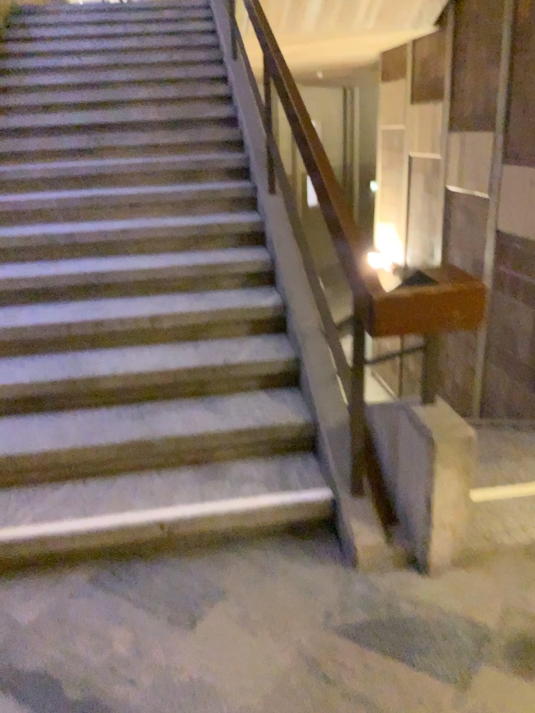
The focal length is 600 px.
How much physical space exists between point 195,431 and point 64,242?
1.55 m

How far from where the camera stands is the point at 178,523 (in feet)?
6.88

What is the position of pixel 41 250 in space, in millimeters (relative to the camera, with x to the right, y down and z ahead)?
(-1225, -535, 3258)

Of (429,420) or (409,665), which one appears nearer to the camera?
(409,665)

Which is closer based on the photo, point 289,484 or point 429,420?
point 429,420

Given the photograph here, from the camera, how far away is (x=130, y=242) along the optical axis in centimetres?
329

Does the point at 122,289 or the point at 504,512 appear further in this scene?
the point at 122,289

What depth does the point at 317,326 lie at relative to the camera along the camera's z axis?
7.93 feet

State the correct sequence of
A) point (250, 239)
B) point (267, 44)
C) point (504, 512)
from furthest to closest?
point (250, 239) > point (267, 44) > point (504, 512)

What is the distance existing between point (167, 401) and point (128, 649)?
3.32 ft

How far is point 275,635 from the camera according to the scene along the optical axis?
68.0 inches

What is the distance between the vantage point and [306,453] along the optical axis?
2.36 meters

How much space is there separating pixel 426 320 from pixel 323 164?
80cm

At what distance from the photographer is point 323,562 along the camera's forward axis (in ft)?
6.65

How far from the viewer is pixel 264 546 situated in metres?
2.13

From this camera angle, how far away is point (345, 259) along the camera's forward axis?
1808mm

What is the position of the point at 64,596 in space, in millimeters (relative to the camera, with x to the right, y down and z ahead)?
(-649, 794, 1915)

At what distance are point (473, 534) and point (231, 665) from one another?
963 mm

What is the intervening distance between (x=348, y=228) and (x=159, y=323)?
1215 mm

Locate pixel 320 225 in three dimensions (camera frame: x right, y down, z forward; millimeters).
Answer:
(211, -480, 2328)

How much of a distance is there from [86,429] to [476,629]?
1563 mm

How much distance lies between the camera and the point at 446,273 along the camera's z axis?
70.7 inches

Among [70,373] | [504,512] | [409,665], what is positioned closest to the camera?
[409,665]
